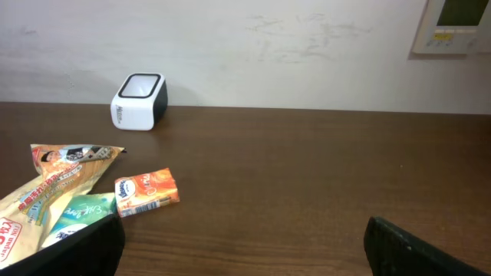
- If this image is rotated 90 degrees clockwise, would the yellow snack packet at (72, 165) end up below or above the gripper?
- above
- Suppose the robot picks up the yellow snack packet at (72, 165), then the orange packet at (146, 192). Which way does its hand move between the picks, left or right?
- right
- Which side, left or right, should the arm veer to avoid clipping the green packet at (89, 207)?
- right
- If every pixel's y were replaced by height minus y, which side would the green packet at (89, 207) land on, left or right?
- left
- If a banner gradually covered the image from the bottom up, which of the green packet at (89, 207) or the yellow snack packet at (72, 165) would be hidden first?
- the green packet
